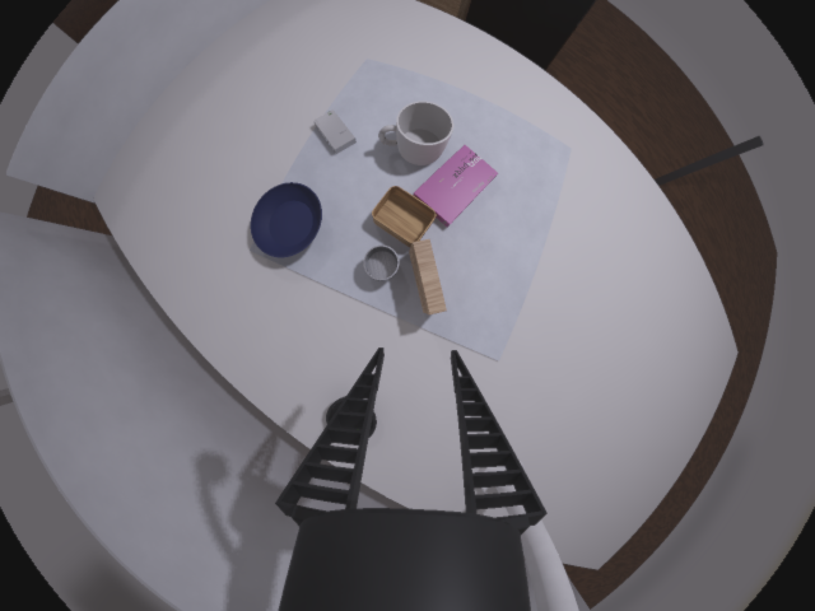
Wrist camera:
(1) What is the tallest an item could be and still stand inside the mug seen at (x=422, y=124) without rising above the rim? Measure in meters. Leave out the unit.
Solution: 0.072
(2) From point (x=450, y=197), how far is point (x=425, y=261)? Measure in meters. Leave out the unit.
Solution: 0.129
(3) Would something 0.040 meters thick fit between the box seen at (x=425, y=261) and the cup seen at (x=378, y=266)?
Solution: no
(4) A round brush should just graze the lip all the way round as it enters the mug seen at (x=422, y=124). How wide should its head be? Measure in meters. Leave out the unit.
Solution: 0.078
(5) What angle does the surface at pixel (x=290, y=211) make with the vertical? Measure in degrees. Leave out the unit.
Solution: 90
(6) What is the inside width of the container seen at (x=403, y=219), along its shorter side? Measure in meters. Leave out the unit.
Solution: 0.058
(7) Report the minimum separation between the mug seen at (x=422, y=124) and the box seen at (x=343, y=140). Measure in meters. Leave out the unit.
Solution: 0.045
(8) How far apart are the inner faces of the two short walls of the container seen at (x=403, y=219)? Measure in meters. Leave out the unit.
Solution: 0.077
